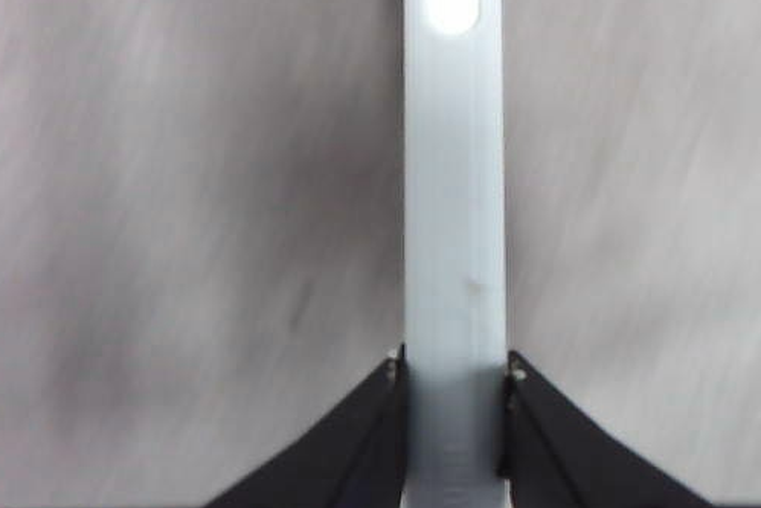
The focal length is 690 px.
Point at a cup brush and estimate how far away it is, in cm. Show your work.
Location: (455, 174)
Edges: (405, 235), (504, 234)
Apparent size = √((504 - 405)² + (235 - 234)²) = 99 px
Physical size ≈ 1.7 cm
Depth = focal length × physical size / apparent size = 690 × 1.7 / 99 = 11.8 cm
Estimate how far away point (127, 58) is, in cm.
23.3
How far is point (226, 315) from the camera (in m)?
0.217
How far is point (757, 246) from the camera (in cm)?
25.3
